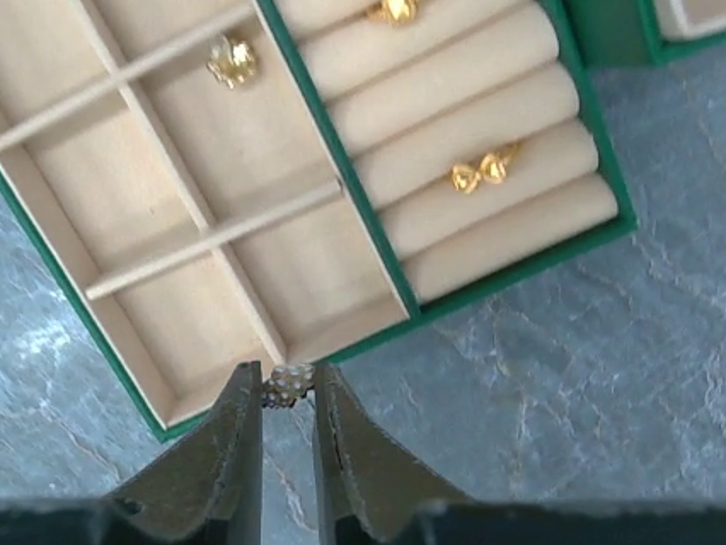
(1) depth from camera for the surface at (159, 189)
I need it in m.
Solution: 0.197 metres
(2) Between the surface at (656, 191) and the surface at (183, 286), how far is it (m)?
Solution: 0.151 metres
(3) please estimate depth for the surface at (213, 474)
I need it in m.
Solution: 0.084 metres
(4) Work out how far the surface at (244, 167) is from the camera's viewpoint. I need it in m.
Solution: 0.198 metres
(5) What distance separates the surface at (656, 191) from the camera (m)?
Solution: 0.216 metres
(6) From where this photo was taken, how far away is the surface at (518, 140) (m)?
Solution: 0.188 metres
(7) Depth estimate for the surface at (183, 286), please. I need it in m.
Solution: 0.207 metres
